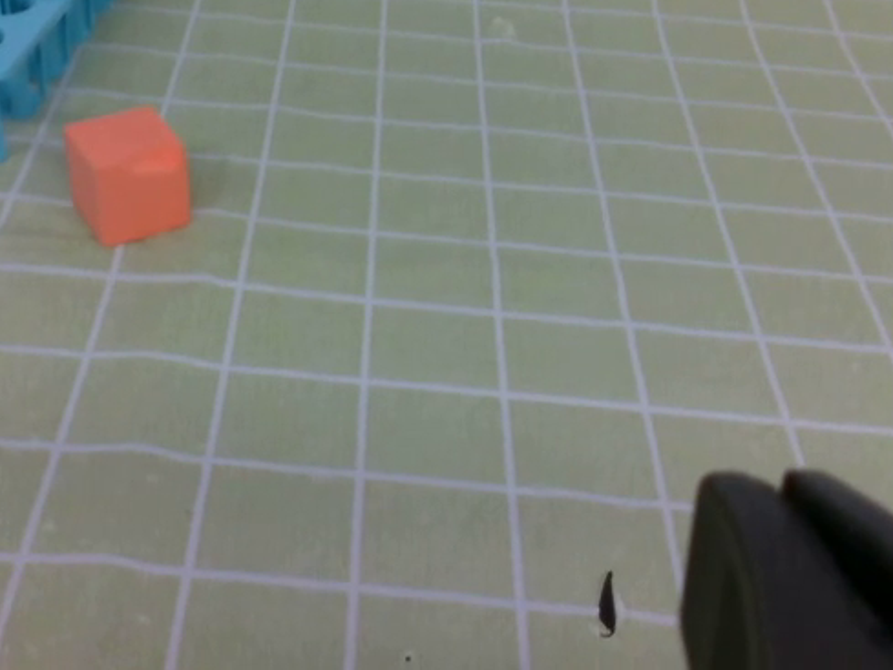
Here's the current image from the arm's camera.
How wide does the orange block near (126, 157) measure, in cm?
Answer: 4.8
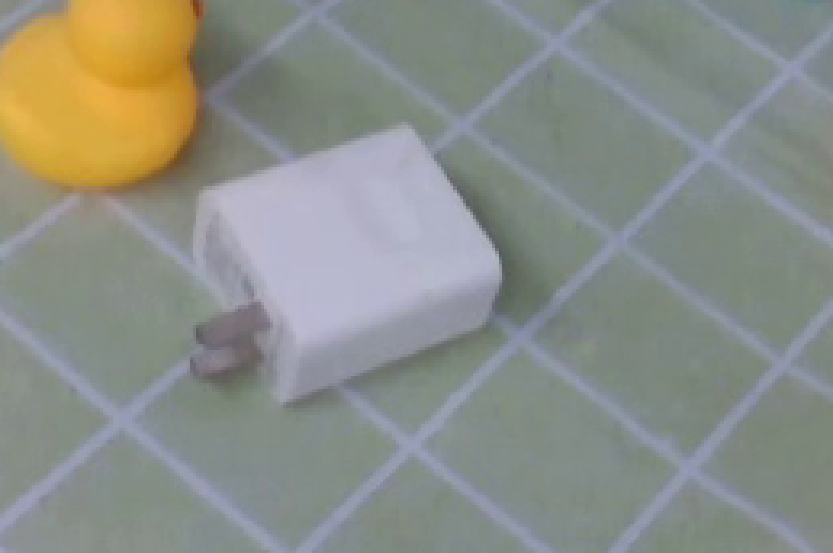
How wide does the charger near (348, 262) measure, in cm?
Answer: 5.8
